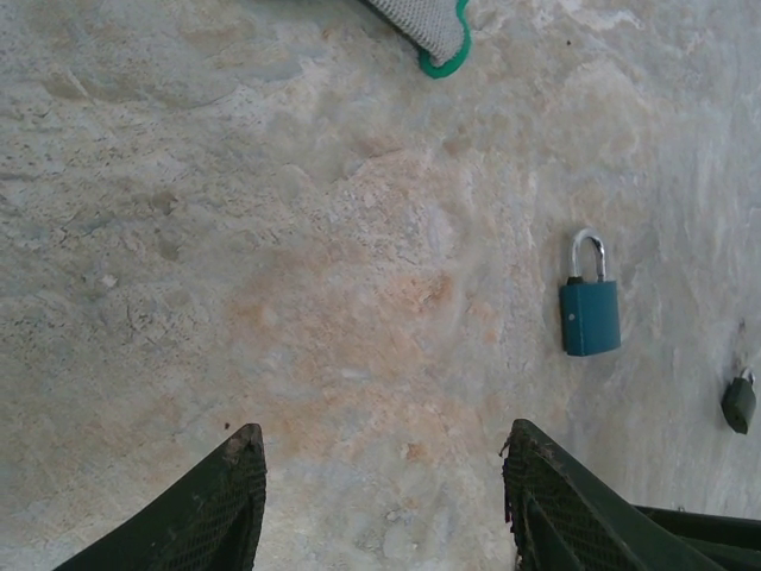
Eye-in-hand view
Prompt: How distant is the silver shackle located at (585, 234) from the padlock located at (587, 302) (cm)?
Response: 3.8cm

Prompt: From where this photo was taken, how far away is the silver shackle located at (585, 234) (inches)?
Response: 9.4in

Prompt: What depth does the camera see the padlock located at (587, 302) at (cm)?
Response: 22.2cm

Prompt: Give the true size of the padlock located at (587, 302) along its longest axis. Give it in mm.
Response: 63mm

